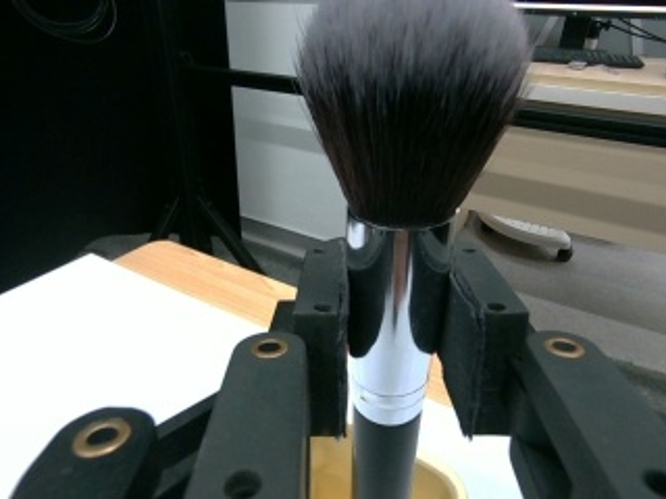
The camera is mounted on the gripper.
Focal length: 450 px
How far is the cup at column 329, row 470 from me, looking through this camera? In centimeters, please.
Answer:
About 22.3 cm
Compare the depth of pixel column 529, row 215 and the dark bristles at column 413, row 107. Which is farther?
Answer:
Pixel column 529, row 215
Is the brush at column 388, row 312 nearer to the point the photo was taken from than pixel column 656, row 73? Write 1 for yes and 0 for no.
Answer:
1
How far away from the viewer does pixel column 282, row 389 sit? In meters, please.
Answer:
About 0.062 m
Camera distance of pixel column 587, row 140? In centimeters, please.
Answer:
About 113.7 cm
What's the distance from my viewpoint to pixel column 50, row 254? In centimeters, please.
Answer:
About 135.9 cm
